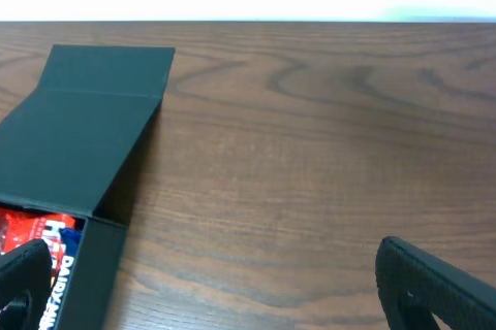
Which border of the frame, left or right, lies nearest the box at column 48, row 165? left
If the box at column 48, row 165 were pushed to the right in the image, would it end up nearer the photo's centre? yes
